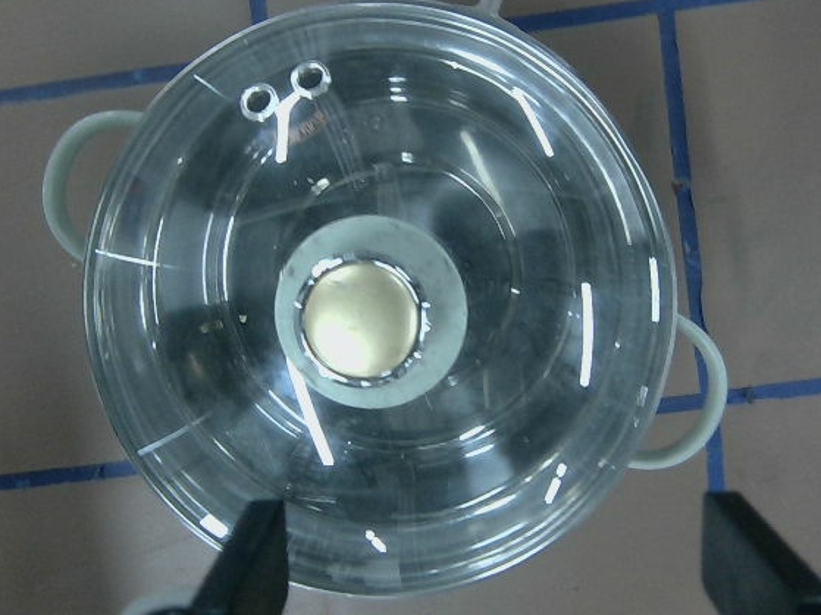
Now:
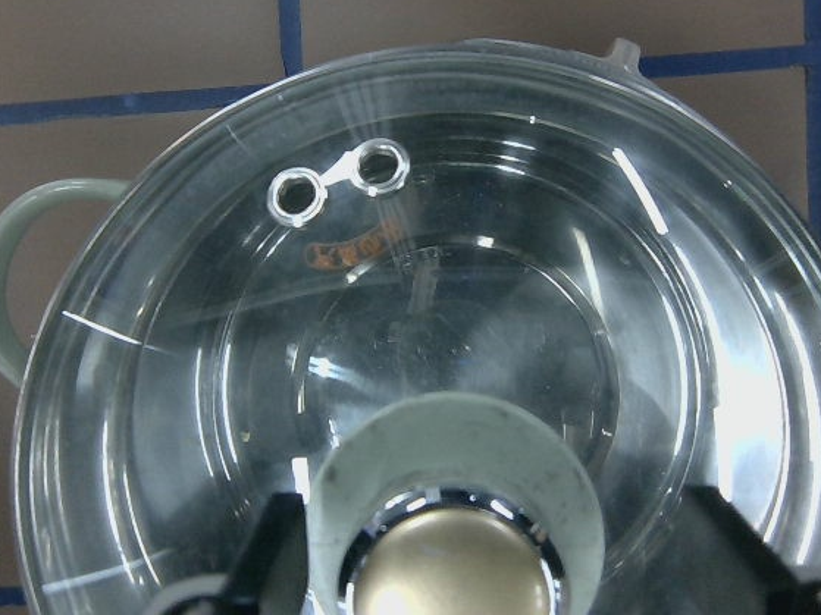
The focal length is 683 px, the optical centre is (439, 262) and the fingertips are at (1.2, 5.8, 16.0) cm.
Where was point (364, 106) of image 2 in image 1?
[303, 46]
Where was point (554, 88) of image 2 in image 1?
[434, 25]
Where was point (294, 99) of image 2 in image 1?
[255, 42]
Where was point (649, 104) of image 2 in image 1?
[502, 35]
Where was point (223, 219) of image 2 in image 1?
[212, 130]
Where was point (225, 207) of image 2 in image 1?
[212, 121]
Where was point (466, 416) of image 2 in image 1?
[372, 228]
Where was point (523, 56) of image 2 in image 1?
[412, 4]
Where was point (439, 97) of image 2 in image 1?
[353, 37]
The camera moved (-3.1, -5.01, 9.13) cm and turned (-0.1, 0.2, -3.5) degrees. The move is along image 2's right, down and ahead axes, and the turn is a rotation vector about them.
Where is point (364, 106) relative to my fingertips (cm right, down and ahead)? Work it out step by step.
Match in image 1: (303, 46)
Lens distortion: small
Corrected for the turn = (303, 46) rotated by (0.1, -0.2, 3.5) degrees = (314, 37)
Parallax in y = 37 − 106 = -69 px
Pixels from centre = 37 − 262 = -225 px
Depth = (focal length × move down − pixels from centre × move ahead) ÷ parallax = (683 × (-5.01) − (-225) × 9.13) ÷ (-69) = (-3421.83 − (-2054.25)) ÷ (-69) = -1367.58 ÷ (-69) = 19.8 cm
Right of the camera = (x − centre x) × depth ÷ focal length = (364 − 439) × 19.8 ÷ 683 = -2.2 cm
Down from the camera = (y − centre y) × depth ÷ focal length = (106 − 262) × 19.8 ÷ 683 = -4.5 cm
Offset = (right, down, depth) − fingertips = (-2.2, -4.5, 19.8) − (1.2, 5.8, 16.0) = (-3.4, -10.3, 3.8) cm
Would the fingertips close on that exact spot? no
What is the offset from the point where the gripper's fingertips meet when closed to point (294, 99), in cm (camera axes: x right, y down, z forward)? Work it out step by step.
Match in image 1: (255, 42)
Lens distortion: small
Corrected for the turn = (255, 42) rotated by (0.1, -0.2, 3.5) degrees = (266, 30)
Parallax in y = 30 − 99 = -69 px
Pixels from centre = 30 − 262 = -232 px
Depth = (focal length × move down − pixels from centre × move ahead) ÷ parallax = (683 × (-5.01) − (-232) × 9.13) ÷ (-69) = (-3421.83 − (-2118.16)) ÷ (-69) = -1303.67 ÷ (-69) = 18.9 cm
Right of the camera = (x − centre x) × depth ÷ focal length = (294 − 439) × 18.9 ÷ 683 = -4.0 cm
Down from the camera = (y − centre y) × depth ÷ focal length = (99 − 262) × 18.9 ÷ 683 = -4.5 cm
Offset = (right, down, depth) − fingertips = (-4.0, -4.5, 18.9) − (1.2, 5.8, 16.0) = (-5.2, -10.3, 2.9) cm
Would the fingertips close on that exact spot? no
